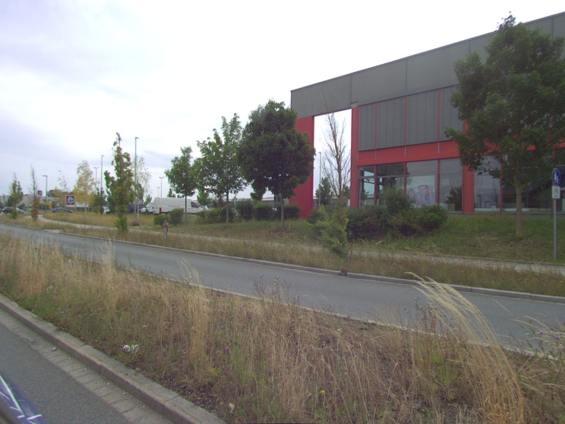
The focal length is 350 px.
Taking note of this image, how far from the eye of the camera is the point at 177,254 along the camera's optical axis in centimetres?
1422

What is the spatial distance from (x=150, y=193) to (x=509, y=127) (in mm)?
30100

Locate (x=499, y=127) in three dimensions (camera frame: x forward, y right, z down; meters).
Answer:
(13.78, 8.54, -3.25)

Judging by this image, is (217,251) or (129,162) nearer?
(217,251)

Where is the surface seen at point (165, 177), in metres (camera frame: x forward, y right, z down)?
(28.00, -9.28, -2.66)

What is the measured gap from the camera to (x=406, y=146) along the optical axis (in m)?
24.3

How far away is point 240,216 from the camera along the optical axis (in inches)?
1291

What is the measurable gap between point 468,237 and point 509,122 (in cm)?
498

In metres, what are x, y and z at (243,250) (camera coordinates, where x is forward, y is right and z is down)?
(13.26, -1.45, 1.40)

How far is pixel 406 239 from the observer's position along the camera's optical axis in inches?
663

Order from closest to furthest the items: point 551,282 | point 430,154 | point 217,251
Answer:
point 551,282, point 217,251, point 430,154

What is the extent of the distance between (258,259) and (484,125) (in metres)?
10.1

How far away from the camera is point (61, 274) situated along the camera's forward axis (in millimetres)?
6640

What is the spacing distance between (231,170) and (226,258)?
13.4 meters

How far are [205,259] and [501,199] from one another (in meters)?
17.4

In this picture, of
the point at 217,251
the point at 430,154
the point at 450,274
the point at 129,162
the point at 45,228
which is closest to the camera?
the point at 450,274

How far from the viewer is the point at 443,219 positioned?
1733 centimetres

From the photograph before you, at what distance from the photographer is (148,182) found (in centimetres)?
3569

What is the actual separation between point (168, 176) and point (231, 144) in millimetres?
6262

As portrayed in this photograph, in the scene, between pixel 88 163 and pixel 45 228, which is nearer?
pixel 45 228

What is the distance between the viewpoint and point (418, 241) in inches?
641

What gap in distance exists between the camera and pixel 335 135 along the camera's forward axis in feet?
39.9
